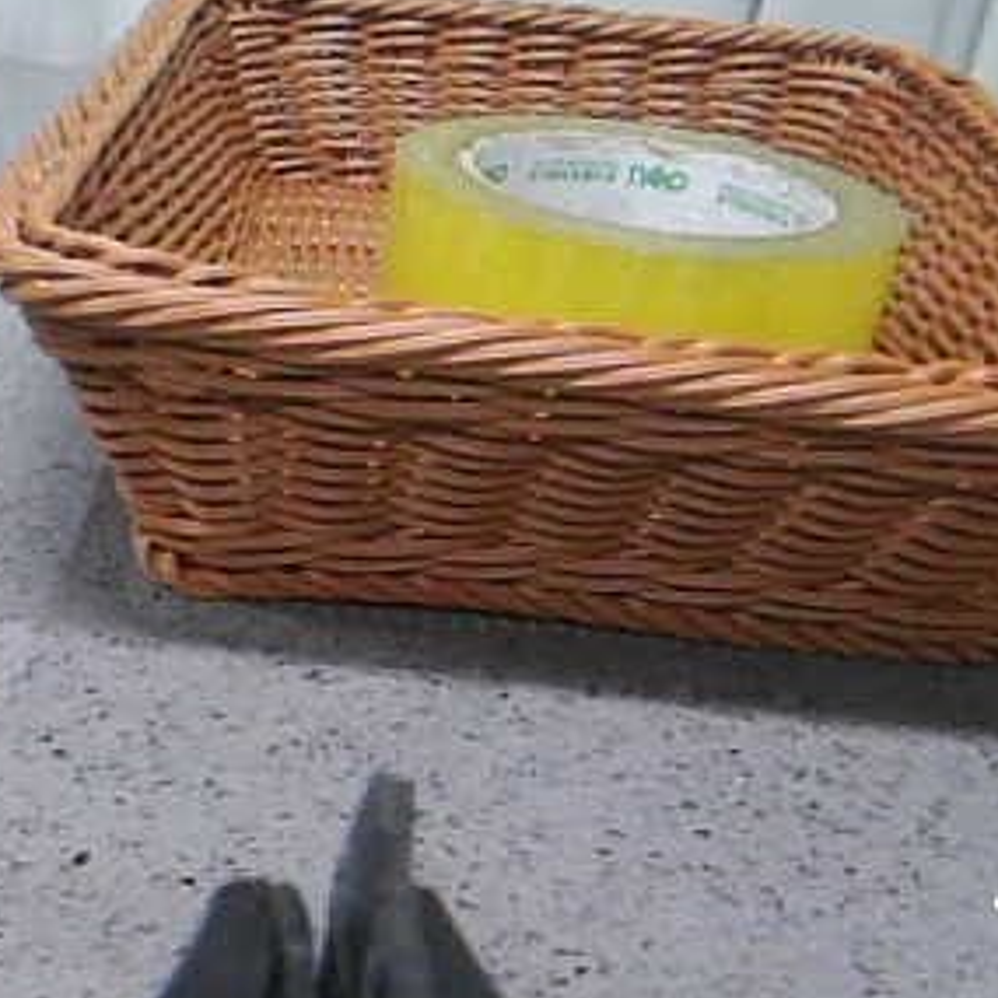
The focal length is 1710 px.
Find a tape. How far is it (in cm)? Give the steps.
Location: (646, 239)
Opposite edges: (389, 195), (896, 260)
Span in the image = sqrt((896 - 389)**2 + (260 - 195)**2) = 511 px
True span ~ 10.4 cm
Depth = focal length * true span / span in the image = 1710 * 10.4 / 511 = 34.8 cm
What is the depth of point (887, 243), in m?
0.348
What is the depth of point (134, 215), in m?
0.380
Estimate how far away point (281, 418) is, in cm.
28.0
